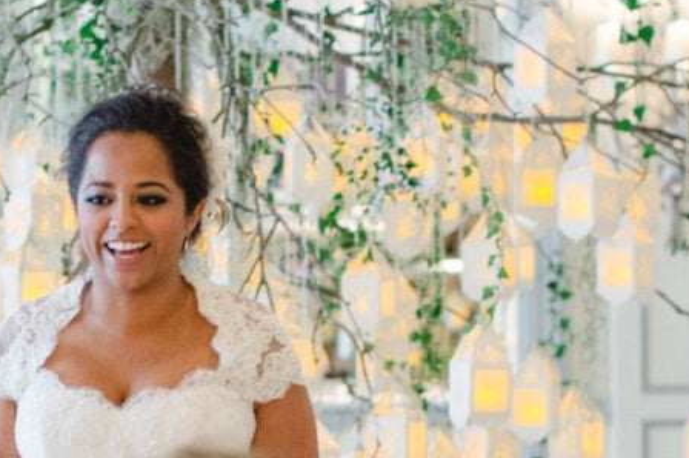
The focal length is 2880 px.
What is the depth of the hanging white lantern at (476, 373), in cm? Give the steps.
Edges: (483, 320), (483, 425)
Physical size ≈ 16.0 cm
Apparent size = 425 − 320 = 105 px
Depth = focal length × physical size / apparent size = 2880 × 16.0 / 105 = 438.9 cm
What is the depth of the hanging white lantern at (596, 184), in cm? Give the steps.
Edges: (583, 140), (582, 238)
Physical size ≈ 14.9 cm
Apparent size = √((583 − 582)² + (238 − 140)²) = 98 px
Depth = focal length × physical size / apparent size = 2880 × 14.9 / 98 = 437.9 cm
